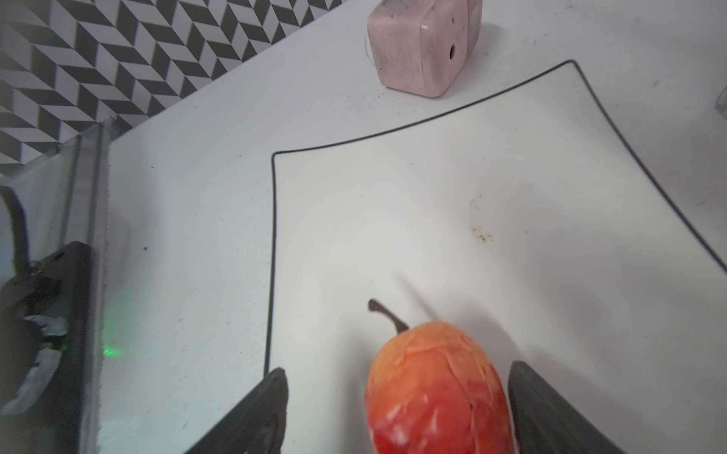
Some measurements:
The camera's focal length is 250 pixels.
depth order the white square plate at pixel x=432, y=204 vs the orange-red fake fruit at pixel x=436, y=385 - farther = the white square plate
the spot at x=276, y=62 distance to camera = 0.32 metres
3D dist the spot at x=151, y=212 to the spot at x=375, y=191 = 0.22 metres
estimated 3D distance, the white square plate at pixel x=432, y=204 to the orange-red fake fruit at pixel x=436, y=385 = 0.11 metres
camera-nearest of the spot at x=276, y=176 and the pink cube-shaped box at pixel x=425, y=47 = the pink cube-shaped box at pixel x=425, y=47
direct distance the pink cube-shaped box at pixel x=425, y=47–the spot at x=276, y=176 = 0.15 metres
